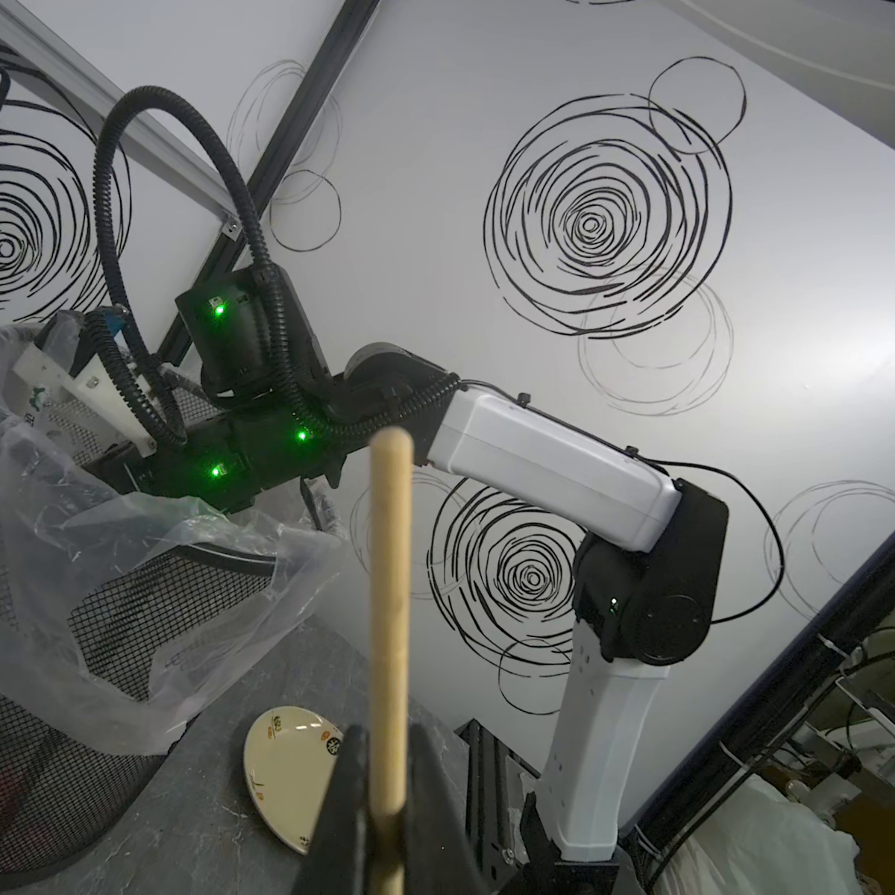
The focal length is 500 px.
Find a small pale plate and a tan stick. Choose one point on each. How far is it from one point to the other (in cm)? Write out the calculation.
Small pale plate: pixel (294, 740), depth: about 53.5 cm
Tan stick: pixel (389, 442), depth: about 6.0 cm
Difference in the image plane: about 30.4 cm
Depth difference = 53.5 - 6.0 = 47.5 cm
Straight-line distance = sqrt(difference in the image plane^2 + depth difference^2) = sqrt(30.4^2 + 47.5^2) = 56.4 cm
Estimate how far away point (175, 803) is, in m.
0.41
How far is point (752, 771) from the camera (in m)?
0.69
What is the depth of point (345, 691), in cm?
67.3
